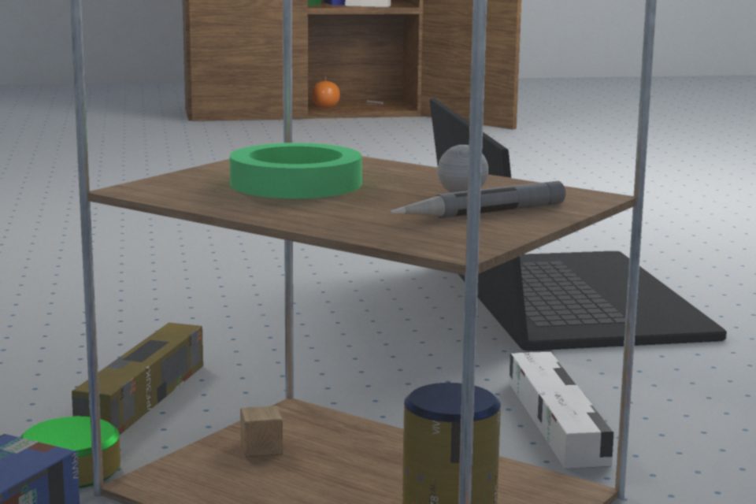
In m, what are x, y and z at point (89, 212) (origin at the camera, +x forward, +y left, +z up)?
(1.050, 0.227, 0.031)

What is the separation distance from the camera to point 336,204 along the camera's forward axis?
1017mm

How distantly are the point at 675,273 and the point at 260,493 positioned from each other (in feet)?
2.81

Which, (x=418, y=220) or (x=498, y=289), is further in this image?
(x=498, y=289)

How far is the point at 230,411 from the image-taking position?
1.30 m

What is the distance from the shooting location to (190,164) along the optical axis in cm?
245.3

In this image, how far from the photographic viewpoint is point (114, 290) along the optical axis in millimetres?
1681

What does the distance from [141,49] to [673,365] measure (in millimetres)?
2297

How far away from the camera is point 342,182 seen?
104.9cm

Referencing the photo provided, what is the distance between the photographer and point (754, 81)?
362.4 centimetres

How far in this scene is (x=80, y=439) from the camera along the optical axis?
1.14m

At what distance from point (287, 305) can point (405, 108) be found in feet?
5.86

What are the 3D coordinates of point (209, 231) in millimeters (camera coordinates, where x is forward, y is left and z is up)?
(1971, 250, 30)

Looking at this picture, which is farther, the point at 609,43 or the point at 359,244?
the point at 609,43

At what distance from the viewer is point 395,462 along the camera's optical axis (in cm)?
116.8

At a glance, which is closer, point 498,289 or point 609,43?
point 498,289

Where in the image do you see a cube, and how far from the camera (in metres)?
(261,431), 1.172 metres

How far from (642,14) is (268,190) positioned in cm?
280.0
